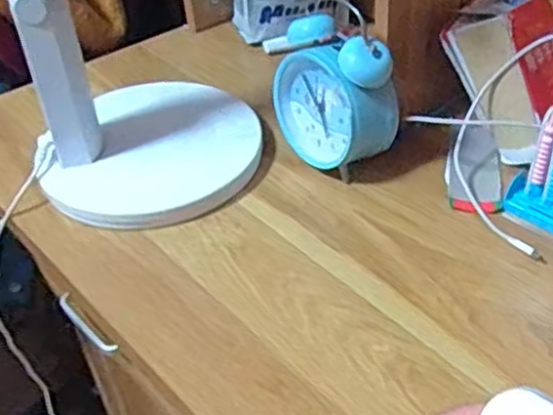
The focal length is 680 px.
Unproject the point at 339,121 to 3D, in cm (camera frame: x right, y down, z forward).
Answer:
(5.9, -7.7, 60.0)

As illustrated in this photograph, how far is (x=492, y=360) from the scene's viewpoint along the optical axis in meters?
0.48

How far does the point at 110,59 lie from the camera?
2.674 feet

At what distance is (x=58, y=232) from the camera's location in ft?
1.99

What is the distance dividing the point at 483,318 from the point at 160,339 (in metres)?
0.24

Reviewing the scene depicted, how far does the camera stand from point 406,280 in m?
0.54

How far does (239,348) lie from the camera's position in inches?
19.96

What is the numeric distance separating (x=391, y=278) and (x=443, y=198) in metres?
0.10

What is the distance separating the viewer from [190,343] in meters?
0.52

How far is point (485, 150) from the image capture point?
2.080 feet

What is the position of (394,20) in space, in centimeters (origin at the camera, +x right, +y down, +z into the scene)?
(10.7, -16.7, 58.8)

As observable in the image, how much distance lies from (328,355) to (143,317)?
14.2cm

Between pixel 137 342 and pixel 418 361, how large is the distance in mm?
202

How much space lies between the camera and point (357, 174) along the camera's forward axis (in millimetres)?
633

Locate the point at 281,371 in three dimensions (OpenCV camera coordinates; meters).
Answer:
(0.008, 0.112, 0.490)

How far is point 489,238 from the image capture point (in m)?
0.56

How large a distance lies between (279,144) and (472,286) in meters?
0.24

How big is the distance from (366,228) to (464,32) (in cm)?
20.1
